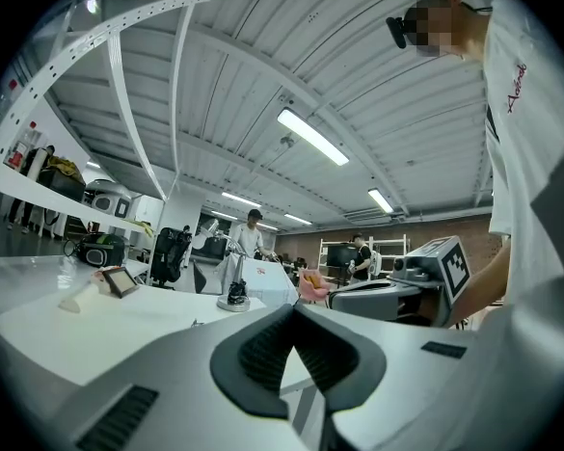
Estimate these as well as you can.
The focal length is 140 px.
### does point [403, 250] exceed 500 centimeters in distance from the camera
No.

